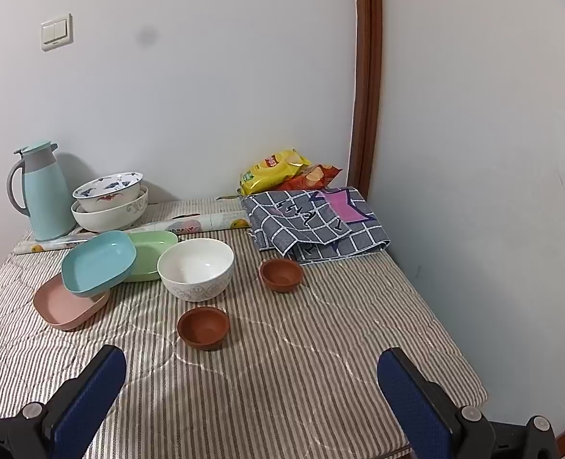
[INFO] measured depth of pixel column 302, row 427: 28.1 centimetres.
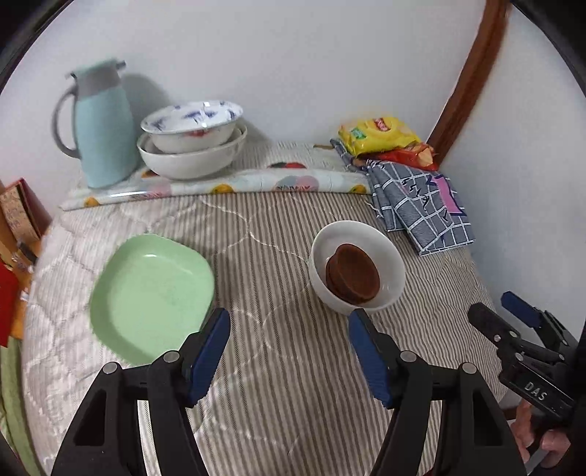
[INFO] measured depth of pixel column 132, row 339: 19.2 centimetres.
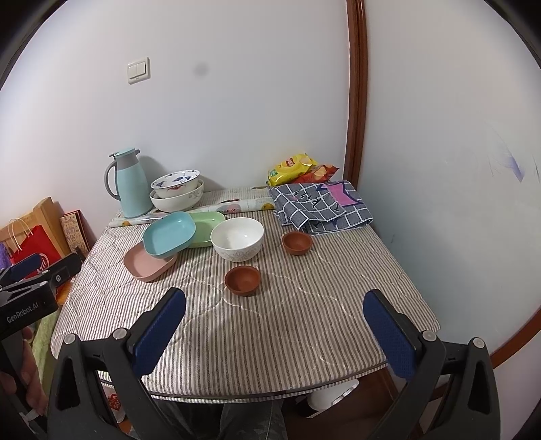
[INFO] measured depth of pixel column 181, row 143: 65.2 centimetres.
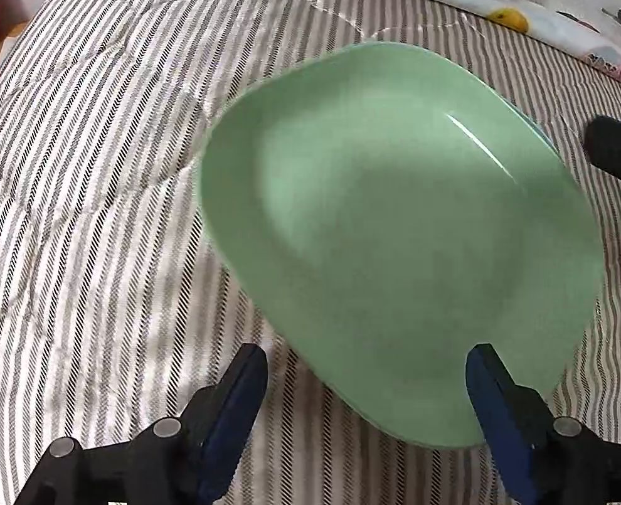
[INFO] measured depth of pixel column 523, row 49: 24.1 centimetres.
